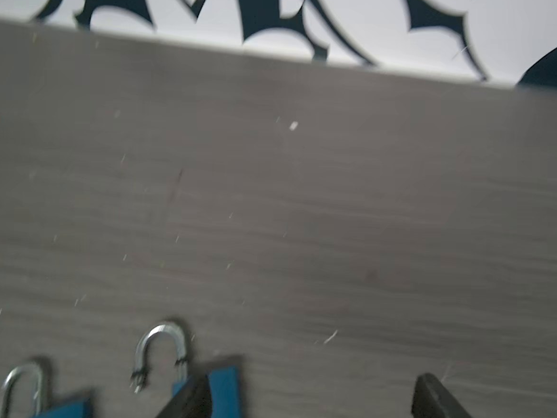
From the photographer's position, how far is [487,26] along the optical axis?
1.190 ft

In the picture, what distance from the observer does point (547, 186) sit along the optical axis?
1.003ft

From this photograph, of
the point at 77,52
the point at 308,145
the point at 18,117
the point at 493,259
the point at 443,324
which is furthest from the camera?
the point at 77,52

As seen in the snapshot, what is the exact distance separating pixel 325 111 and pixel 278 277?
0.195 metres

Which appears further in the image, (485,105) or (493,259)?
(485,105)

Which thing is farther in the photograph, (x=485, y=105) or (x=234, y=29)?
(x=234, y=29)

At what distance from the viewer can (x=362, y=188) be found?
316 mm

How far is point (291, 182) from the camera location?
0.324 metres

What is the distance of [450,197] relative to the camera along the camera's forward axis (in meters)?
0.306

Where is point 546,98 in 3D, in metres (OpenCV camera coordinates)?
(0.336, -0.130, 0.365)

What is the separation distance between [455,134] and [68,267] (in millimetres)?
402

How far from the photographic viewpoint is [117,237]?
11.97 inches

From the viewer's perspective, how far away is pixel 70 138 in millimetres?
365

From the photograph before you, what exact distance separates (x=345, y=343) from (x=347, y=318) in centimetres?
1.9

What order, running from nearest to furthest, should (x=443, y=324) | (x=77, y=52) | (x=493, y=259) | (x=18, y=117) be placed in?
(x=443, y=324), (x=493, y=259), (x=18, y=117), (x=77, y=52)

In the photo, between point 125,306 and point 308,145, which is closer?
point 125,306

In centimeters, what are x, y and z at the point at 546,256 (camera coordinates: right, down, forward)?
(24.9, 4.1, 27.0)

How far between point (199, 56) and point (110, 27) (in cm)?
16.4

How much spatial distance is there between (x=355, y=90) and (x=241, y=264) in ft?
0.796

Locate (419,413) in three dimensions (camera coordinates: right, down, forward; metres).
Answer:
(0.039, 0.052, 0.084)

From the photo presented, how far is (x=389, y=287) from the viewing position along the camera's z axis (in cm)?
26.6

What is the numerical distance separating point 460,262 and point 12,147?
17.96 inches

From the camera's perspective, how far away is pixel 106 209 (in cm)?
31.9
